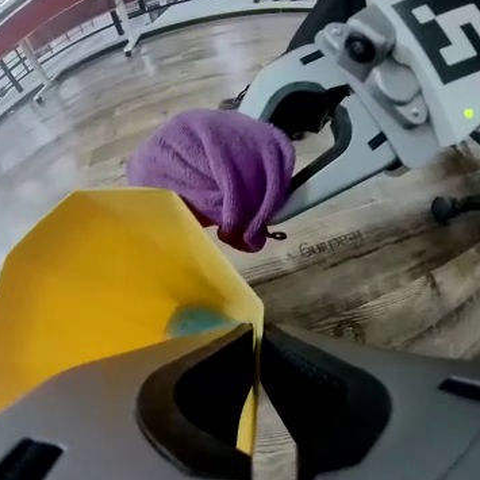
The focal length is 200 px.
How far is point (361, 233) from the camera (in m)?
0.41
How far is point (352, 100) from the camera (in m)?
0.11
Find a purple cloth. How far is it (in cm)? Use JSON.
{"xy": [230, 164], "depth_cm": 9.8}
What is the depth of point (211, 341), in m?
0.08
